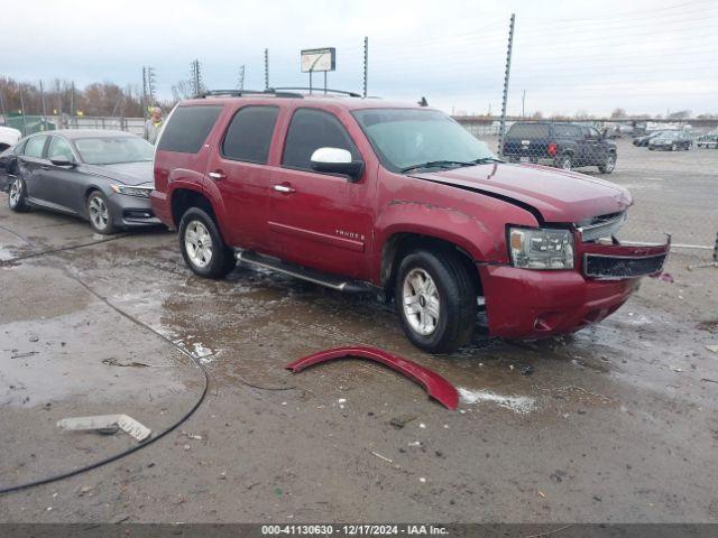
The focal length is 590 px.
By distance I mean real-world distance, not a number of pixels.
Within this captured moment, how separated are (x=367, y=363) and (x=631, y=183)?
15.4 meters

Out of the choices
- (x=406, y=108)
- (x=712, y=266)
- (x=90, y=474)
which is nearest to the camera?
(x=90, y=474)

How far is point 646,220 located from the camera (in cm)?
1045

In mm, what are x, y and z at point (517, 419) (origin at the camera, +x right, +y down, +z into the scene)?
(983, 934, 3668)

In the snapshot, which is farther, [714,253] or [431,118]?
[714,253]

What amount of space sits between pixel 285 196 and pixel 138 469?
286 cm

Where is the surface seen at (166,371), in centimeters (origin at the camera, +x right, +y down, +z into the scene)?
(-138, 74, 426)

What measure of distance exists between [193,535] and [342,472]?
0.81 meters

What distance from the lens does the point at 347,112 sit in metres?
5.09

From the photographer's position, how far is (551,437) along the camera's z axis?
11.4 ft

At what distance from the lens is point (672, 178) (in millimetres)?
18766

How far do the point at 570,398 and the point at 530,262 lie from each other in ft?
3.11

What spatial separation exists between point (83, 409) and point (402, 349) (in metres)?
2.31

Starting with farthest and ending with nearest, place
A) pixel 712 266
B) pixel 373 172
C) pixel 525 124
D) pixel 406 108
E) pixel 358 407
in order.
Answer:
pixel 525 124 > pixel 712 266 > pixel 406 108 > pixel 373 172 > pixel 358 407

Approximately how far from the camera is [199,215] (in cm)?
646

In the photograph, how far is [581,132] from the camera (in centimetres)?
1877

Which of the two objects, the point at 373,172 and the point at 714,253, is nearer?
the point at 373,172

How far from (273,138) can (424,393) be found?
2.92m

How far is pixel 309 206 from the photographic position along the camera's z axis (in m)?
5.15

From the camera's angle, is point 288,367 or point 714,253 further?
point 714,253

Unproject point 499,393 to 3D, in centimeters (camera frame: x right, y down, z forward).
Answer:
(95, 84, 399)

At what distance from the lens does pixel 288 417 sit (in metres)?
3.63

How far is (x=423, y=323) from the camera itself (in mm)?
4590
